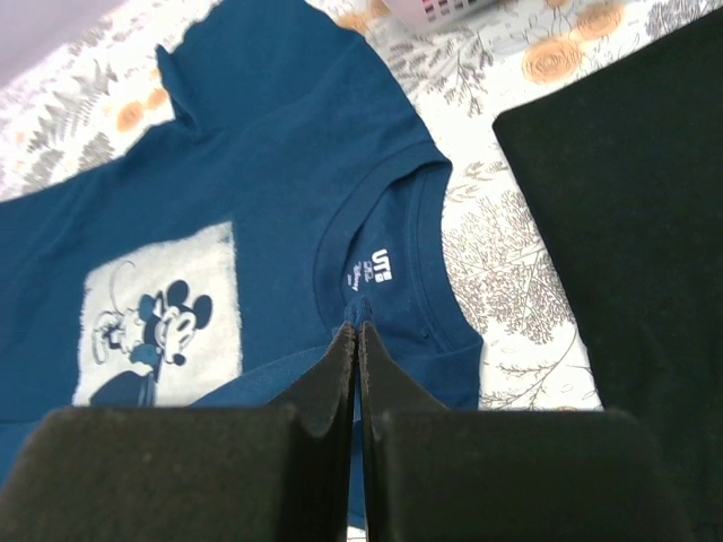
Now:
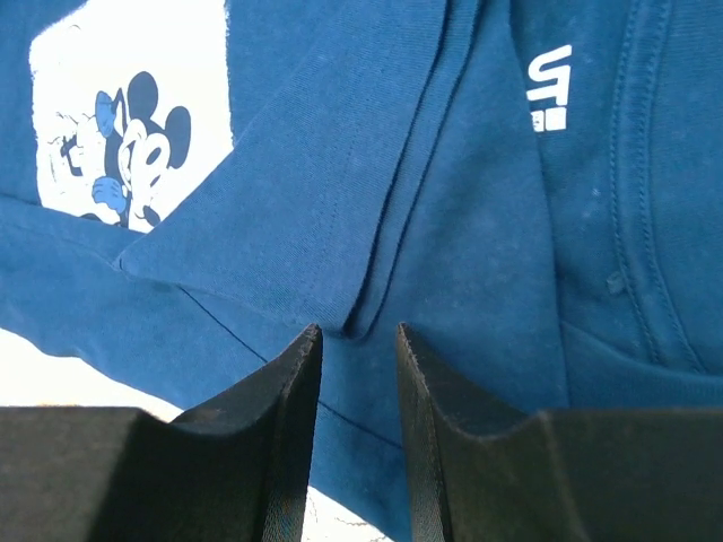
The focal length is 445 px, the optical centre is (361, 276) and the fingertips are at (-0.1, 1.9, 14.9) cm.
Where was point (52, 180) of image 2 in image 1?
[93, 355]
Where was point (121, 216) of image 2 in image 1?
[153, 366]
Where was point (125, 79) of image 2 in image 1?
[165, 285]
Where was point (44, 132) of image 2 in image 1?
[91, 325]
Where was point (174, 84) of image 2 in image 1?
[200, 284]
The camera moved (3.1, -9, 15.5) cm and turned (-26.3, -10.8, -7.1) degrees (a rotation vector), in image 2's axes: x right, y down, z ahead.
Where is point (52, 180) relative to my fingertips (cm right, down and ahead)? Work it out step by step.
In image 1: (93, 355)
Lens distortion: small
Corrected for the turn = (93, 355) rotated by (26.3, 10.8, 7.1) degrees = (195, 121)
Parallax in x = 195 - 52 = 143 px
Pixels from centre = 195 - 361 = -166 px
Depth = (focal length * move right - pixels from centre * move ahead) / parallax = (445 * 3.1 - (-166) * 15.5) / 143 = (1379.5 - (-2573)) / 143 = 3952.5 / 143 = 27.6 cm
Right of the camera ~ -19.5 cm
Down from the camera ~ -6.0 cm
Offset = (right, down, depth) - fingertips = (-19.5, -6.0, 27.6) - (-0.1, 1.9, 14.9) = (-19.4, -7.9, 12.7) cm
Would the fingertips close on that exact spot? no
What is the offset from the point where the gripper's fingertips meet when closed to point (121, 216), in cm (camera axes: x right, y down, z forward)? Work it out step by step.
In image 1: (153, 366)
Lens distortion: small
Corrected for the turn = (153, 366) rotated by (26.3, 10.8, 7.1) degrees = (249, 138)
Parallax in x = 249 - 121 = 128 px
Pixels from centre = 249 - 361 = -112 px
Depth = (focal length * move right - pixels from centre * move ahead) / parallax = (445 * 3.1 - (-112) * 15.5) / 128 = (1379.5 - (-1736)) / 128 = 3115.5 / 128 = 24.3 cm
Right of the camera = (x - centre x) * depth / focal length = (121 - 361) * 24.3 / 445 = -13.1 cm
Down from the camera = (y - centre y) * depth / focal length = (216 - 276) * 24.3 / 445 = -3.3 cm
Offset = (right, down, depth) - fingertips = (-13.1, -3.3, 24.3) - (-0.1, 1.9, 14.9) = (-13.0, -5.2, 9.4) cm
Would the fingertips close on that exact spot? no
